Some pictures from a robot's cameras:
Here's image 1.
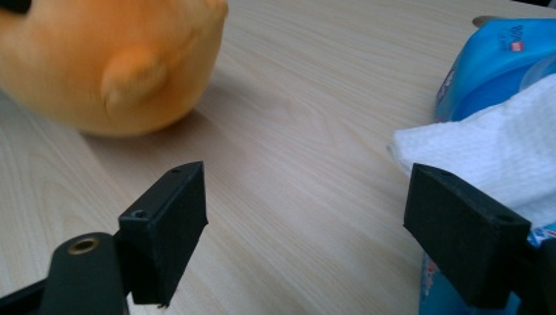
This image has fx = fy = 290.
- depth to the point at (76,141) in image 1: 9 in
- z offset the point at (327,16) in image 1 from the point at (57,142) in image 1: 5 in
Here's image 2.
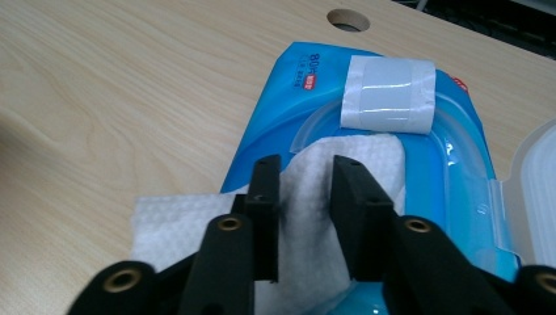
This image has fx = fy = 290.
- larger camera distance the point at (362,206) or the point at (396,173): the point at (396,173)
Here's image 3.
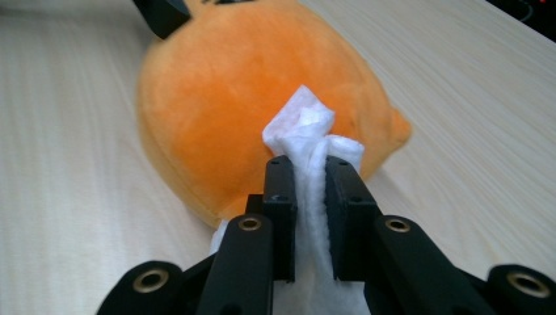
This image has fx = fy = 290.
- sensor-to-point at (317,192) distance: 4 in
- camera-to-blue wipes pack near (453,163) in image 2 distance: 4 in
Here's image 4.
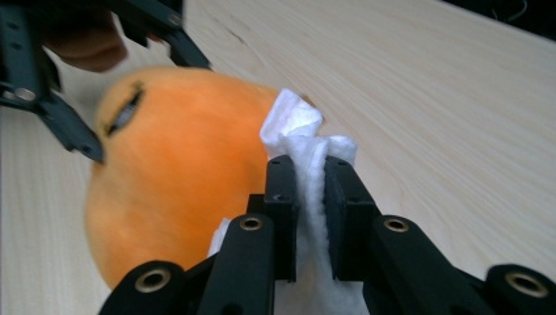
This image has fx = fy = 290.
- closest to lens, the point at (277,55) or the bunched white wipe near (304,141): the bunched white wipe near (304,141)
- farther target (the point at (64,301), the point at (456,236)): the point at (456,236)
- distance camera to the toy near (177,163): 5 in
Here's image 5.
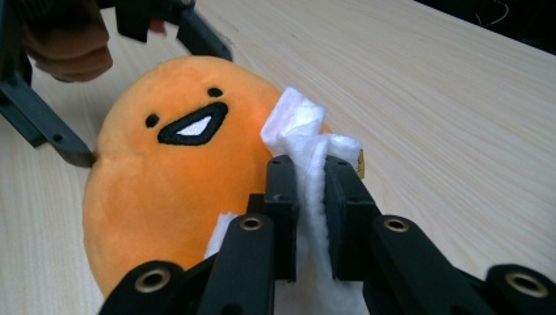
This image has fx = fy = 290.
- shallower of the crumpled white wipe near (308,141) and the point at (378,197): the crumpled white wipe near (308,141)
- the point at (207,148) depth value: 4 in
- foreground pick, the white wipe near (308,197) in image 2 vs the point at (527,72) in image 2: the white wipe near (308,197) in image 2
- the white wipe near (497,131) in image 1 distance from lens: 4 in
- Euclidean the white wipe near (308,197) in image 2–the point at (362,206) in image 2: 1 in
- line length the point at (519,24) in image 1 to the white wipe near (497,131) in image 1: 5 in
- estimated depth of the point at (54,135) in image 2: 8 in
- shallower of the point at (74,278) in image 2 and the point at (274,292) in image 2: the point at (274,292) in image 2
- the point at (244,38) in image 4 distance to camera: 15 in
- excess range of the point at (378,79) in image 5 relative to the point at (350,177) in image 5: 9 in
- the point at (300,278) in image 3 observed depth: 3 in
